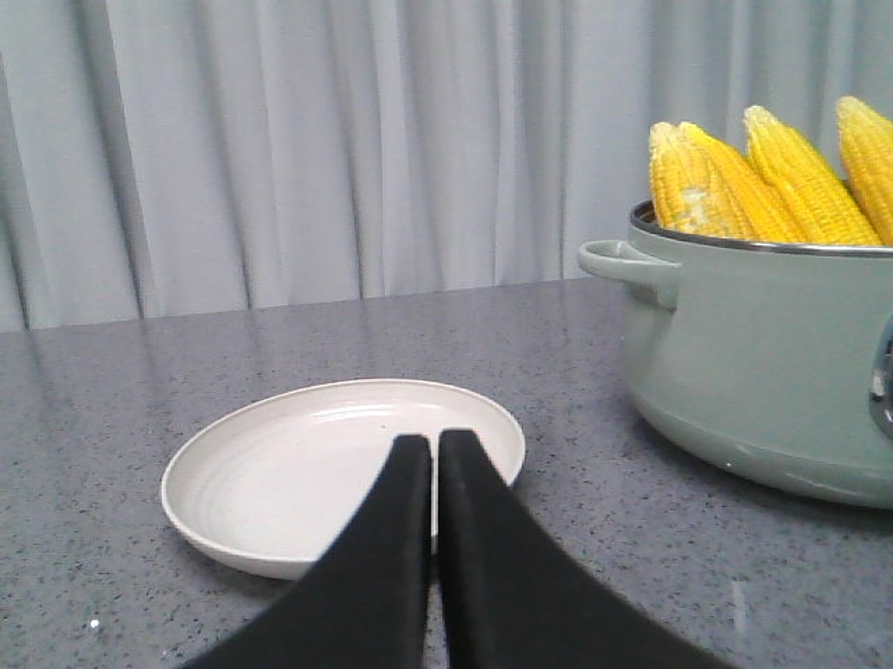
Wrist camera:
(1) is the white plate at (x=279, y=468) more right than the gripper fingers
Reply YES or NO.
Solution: NO
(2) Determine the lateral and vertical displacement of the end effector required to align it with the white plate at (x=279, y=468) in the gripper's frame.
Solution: 8.3 cm to the left / 17.1 cm down.
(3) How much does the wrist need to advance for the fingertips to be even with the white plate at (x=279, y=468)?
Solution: About 24.8 cm.
